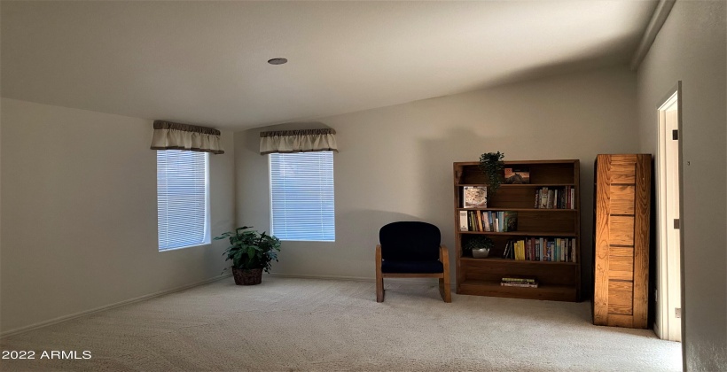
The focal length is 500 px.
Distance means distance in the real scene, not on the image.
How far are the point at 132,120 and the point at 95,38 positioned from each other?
93.6 inches

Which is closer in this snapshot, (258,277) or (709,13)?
(709,13)

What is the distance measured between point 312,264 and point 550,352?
368 cm

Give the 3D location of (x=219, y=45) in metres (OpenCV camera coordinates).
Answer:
(-1.00, -0.98, 3.47)

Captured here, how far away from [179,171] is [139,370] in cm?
314

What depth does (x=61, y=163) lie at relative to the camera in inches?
182

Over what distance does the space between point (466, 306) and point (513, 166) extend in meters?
1.67

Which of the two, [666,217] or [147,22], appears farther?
[666,217]

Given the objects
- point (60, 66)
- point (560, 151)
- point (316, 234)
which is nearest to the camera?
point (60, 66)

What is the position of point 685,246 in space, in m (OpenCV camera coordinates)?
(1.86, 0.35, 2.88)

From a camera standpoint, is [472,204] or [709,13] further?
[472,204]

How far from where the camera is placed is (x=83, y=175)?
15.9 feet

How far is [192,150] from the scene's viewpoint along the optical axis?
19.8 feet

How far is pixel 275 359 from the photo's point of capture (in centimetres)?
354

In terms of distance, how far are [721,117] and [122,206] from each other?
5.15 m

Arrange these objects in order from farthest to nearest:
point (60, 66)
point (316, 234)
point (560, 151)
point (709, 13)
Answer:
point (316, 234)
point (560, 151)
point (60, 66)
point (709, 13)

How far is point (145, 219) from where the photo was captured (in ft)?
18.2

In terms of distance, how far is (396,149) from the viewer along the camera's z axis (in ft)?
20.3

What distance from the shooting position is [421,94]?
18.9 feet

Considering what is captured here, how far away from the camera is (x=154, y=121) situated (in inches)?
222

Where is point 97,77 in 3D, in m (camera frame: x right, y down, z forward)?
(-2.09, -0.85, 3.93)

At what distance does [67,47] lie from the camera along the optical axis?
10.7 ft

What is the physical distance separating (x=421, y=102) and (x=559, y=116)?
1.58 metres
